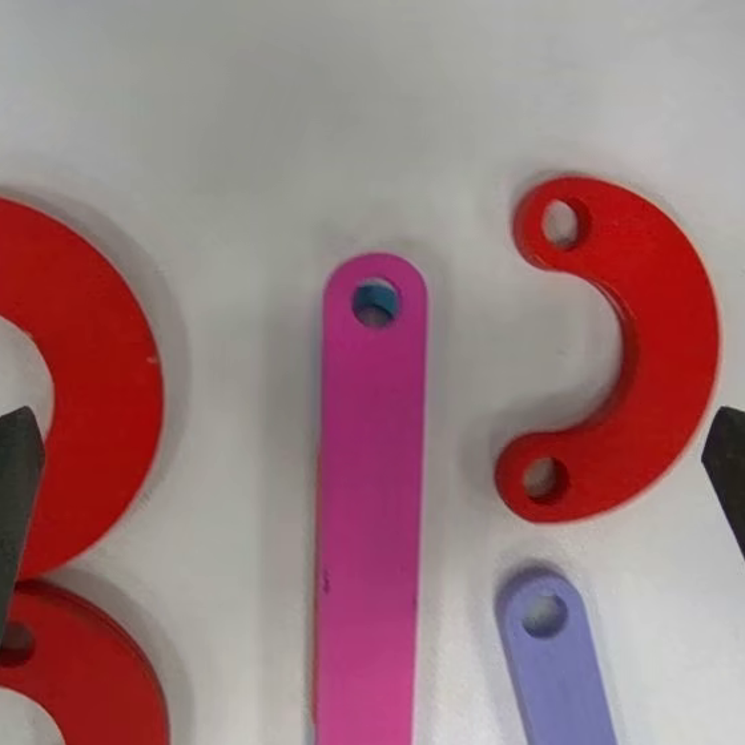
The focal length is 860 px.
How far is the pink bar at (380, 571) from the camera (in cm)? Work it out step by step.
Physical size ≈ 2.0 cm
Endpoints: (316, 570), (416, 573)
Size in pixels = √((416 - 316)² + (573 - 570)²) = 100 px
Depth = focal length · physical size / size in pixels = 860 · 2.0 / 100 = 17.2 cm
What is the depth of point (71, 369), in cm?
15.7
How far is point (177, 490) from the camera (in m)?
0.17
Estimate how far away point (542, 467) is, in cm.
18.0
